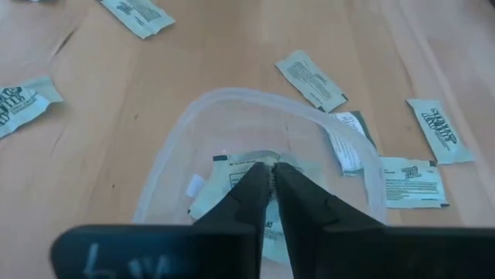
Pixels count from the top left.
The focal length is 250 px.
Operator: Depth to the paper seen at <317, 87>, please. Give it in metres. Format: JSON
Robot: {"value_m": 0.202}
Operator: how long is the paper seen at <317, 87>
Give it in metres. Format: JSON
Robot: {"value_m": 0.059}
